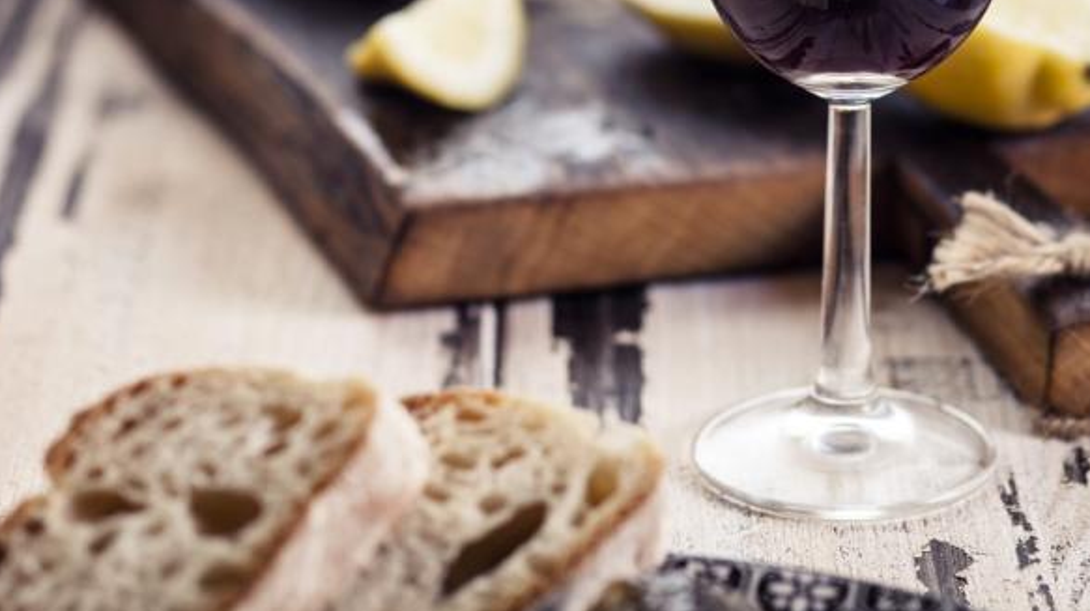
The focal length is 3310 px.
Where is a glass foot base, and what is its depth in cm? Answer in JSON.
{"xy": [842, 454], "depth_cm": 62.5}
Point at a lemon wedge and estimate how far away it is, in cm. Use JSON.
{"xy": [1034, 45], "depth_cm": 69.1}
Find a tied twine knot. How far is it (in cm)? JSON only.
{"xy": [1014, 247], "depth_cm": 65.2}
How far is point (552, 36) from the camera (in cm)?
77.0
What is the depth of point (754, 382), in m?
0.664
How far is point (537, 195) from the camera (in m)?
0.686
